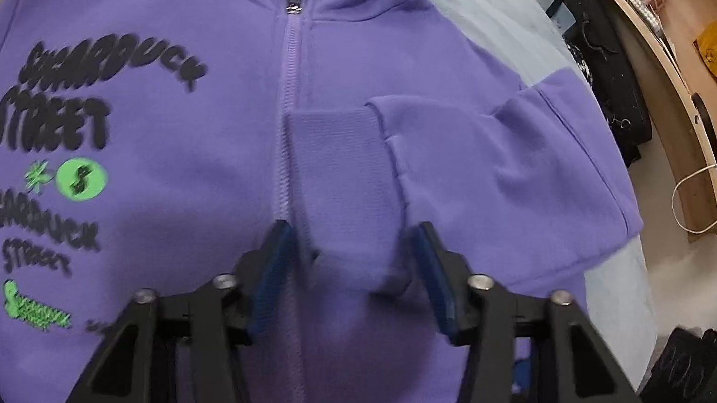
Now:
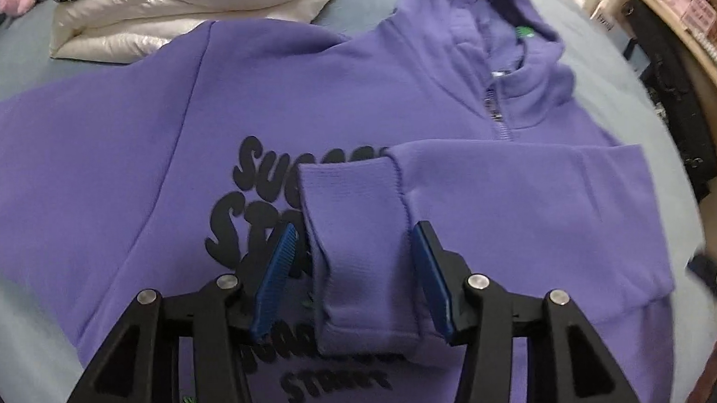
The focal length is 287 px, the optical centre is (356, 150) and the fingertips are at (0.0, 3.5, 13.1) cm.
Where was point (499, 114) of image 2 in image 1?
[297, 7]
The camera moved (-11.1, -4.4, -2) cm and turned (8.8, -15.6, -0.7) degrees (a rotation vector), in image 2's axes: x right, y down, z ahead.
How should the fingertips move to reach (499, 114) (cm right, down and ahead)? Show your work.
Same point in image 1: (297, 7)
Lens distortion: too large to triangulate
Depth: about 21.2 cm
Right of the camera: about 11.7 cm
Down from the camera: about -2.9 cm
From the fingertips = (right, down, depth) - fingertips = (11.7, -2.9, 21.2) - (0.0, 3.5, 13.1) = (11.7, -6.4, 8.1) cm
Between the fingers? no
